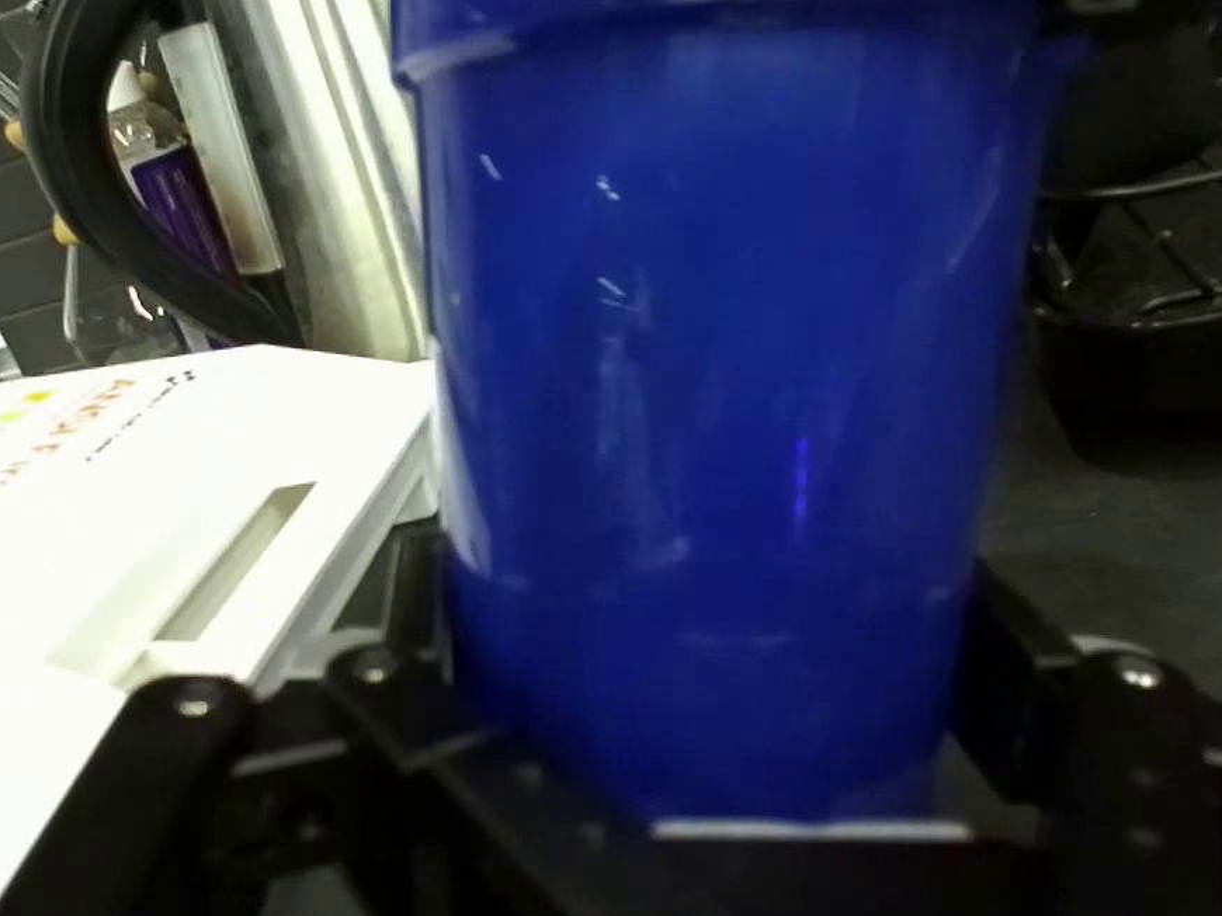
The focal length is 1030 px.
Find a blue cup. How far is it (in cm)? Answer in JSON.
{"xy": [733, 144], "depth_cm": 9.5}
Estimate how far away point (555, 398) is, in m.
0.110
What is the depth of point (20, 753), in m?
0.205
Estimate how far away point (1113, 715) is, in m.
0.109
